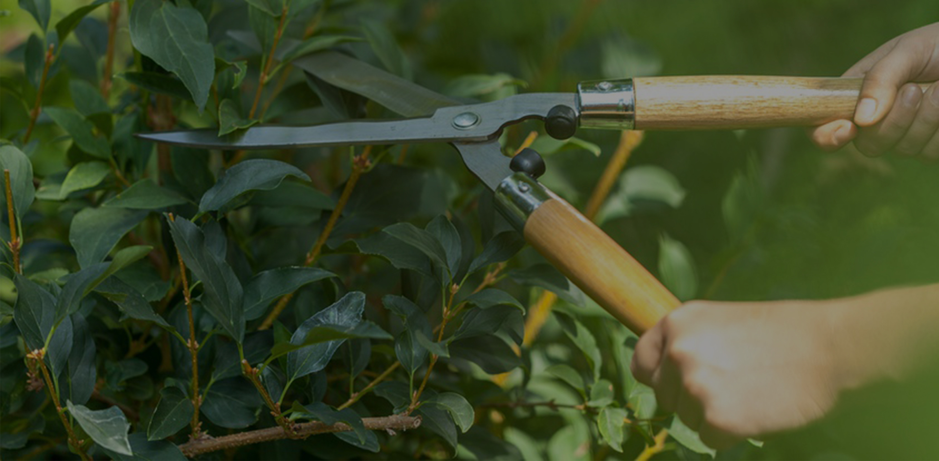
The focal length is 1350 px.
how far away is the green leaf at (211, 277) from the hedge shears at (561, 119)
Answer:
approx. 24.2 centimeters
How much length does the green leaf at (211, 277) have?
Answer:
approx. 7.6 centimeters
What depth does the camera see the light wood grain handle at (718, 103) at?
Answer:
approx. 83.9 centimeters
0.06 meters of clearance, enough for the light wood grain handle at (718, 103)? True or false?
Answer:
true
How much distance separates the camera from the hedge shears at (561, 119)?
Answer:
approx. 84.7 centimeters
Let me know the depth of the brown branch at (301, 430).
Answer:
approx. 79.4 centimeters
